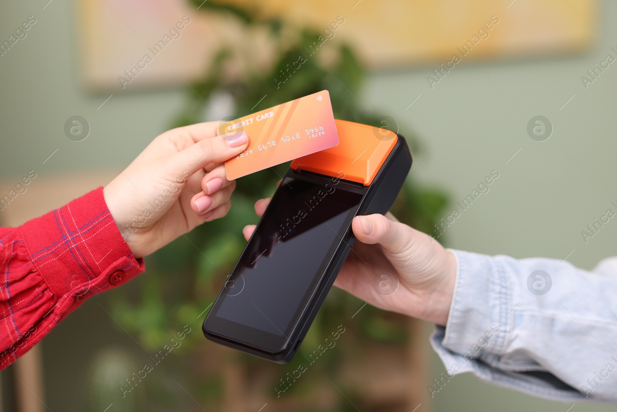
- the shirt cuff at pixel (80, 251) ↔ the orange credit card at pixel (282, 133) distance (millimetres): 167
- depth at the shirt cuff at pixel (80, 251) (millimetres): 395
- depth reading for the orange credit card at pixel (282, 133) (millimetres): 398
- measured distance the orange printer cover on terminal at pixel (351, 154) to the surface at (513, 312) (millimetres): 184
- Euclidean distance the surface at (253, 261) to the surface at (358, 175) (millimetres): 99
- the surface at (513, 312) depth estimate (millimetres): 446
